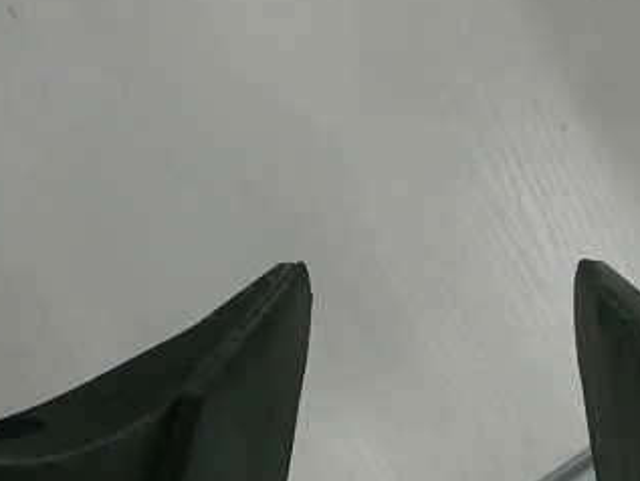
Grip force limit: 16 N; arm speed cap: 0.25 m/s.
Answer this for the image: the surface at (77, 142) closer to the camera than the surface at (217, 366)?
Nope
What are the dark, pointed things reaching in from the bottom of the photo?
Gripper fingers
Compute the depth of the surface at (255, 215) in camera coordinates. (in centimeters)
Close to 33.3 cm.
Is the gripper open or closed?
The gripper is open, with a wide gap between its two fingers.
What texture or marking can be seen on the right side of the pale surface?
It has faint, slanting streaks that look a bit like wood grain.
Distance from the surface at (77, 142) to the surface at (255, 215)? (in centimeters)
~7.6 cm
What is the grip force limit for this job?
16 N
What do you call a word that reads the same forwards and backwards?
A word that reads the same in both directions is called a palindrome.
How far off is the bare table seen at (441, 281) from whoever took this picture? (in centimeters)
Approximately 33.7 cm.
